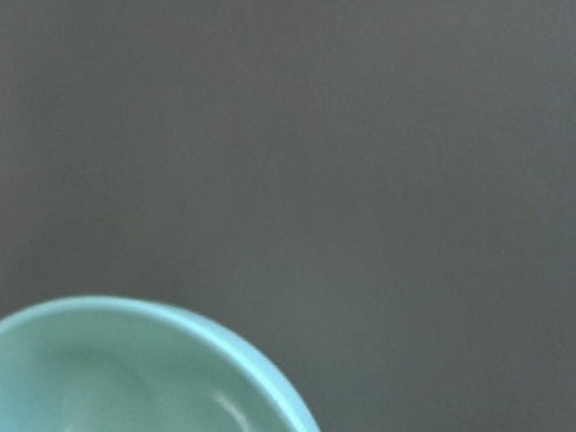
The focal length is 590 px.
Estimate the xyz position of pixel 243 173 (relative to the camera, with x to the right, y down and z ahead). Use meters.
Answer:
(-0.015, -0.015, 0.199)

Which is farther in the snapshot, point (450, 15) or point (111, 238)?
point (111, 238)

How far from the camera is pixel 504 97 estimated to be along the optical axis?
180 millimetres

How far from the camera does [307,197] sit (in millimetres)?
195

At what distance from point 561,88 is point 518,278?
0.059 meters

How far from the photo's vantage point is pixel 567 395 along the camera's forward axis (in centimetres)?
17.9

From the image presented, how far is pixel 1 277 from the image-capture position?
0.223m

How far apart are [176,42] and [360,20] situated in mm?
65

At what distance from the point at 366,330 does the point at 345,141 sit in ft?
0.202

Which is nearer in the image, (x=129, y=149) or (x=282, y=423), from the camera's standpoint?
(x=282, y=423)

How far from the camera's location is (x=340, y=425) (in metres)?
0.194

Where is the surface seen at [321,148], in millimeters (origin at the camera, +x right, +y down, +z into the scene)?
(11, -22, 193)

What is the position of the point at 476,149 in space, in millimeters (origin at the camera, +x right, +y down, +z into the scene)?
(58, -21, 182)

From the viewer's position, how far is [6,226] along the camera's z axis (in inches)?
8.73

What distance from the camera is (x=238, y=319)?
201 mm

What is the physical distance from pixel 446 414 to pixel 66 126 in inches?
6.46

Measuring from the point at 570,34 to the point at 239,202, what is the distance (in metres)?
0.116

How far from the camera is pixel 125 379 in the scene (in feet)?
0.633

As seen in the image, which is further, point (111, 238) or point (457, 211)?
point (111, 238)

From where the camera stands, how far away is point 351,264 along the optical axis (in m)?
0.192

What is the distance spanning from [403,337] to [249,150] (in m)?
0.079
